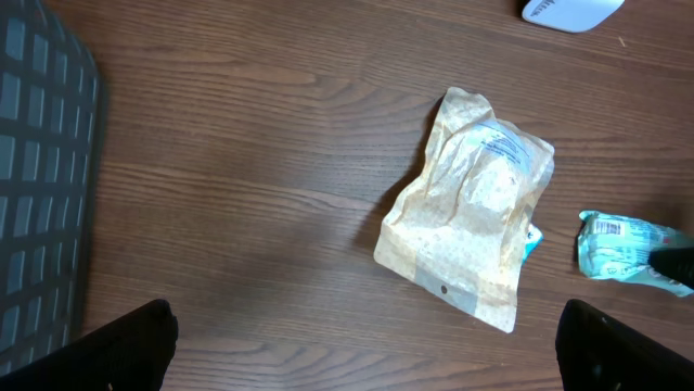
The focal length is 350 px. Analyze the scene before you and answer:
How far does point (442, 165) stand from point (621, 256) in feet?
0.75

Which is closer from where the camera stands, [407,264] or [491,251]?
[407,264]

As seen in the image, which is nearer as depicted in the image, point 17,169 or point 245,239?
point 17,169

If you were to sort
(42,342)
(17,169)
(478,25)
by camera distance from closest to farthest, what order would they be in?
(17,169), (42,342), (478,25)

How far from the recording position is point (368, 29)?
0.38m

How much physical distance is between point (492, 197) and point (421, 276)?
4.43 inches

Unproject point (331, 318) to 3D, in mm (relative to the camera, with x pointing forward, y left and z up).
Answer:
(372, 18, -129)

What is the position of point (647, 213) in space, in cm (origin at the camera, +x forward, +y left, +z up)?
(42.6, -36.6, -2.1)

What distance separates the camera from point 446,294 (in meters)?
0.33

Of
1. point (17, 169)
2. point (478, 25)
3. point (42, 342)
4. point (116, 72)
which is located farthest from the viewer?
point (478, 25)

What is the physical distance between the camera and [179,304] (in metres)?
0.35

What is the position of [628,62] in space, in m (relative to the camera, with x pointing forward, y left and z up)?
(0.426, -0.342, 0.163)

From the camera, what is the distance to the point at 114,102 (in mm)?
346

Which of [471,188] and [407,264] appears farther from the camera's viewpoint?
[471,188]

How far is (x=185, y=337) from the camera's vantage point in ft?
1.16

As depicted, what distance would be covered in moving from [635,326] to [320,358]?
382 millimetres

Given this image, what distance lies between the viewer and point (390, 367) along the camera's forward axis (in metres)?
0.38

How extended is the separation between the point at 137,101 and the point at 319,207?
21.1 centimetres

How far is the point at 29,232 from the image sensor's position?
24.4 centimetres

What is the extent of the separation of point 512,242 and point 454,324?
113mm

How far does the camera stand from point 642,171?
0.43 metres

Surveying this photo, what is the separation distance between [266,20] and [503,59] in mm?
269

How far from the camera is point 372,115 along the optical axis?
38.1 cm
